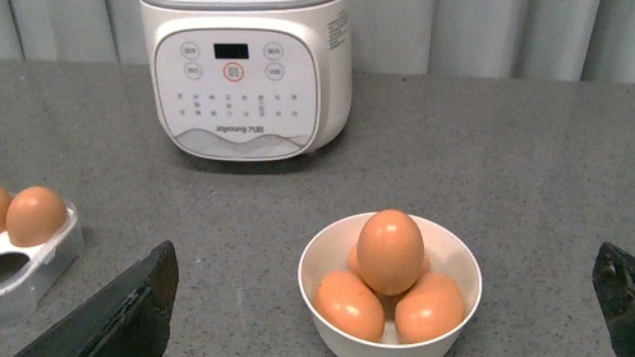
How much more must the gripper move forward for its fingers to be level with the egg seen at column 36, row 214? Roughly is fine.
9 inches
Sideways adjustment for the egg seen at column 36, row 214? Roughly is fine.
9 inches left
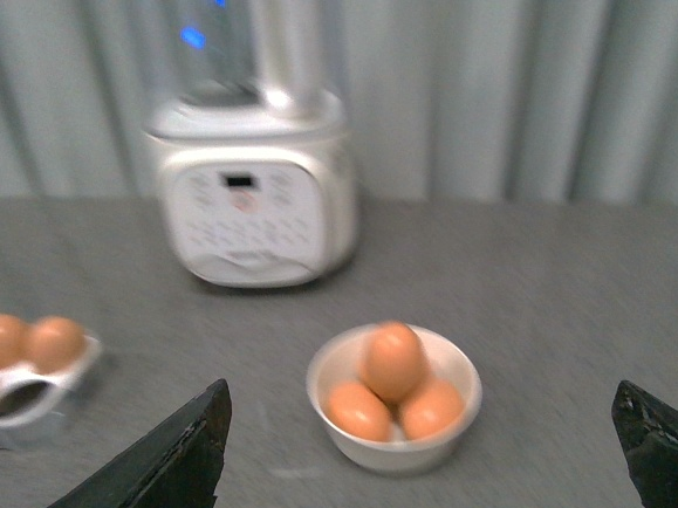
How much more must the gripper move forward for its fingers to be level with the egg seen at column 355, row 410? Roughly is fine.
6 inches
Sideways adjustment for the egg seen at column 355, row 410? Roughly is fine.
1 inch left
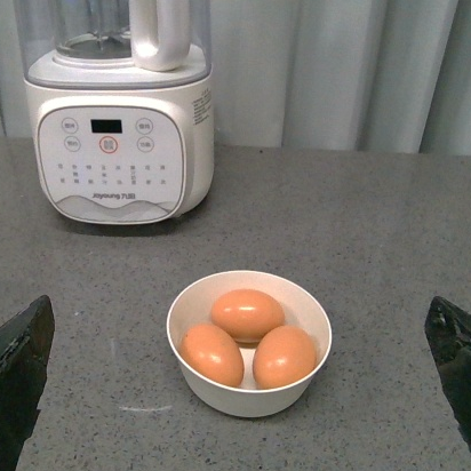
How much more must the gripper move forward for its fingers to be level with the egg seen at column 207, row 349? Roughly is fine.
6 inches
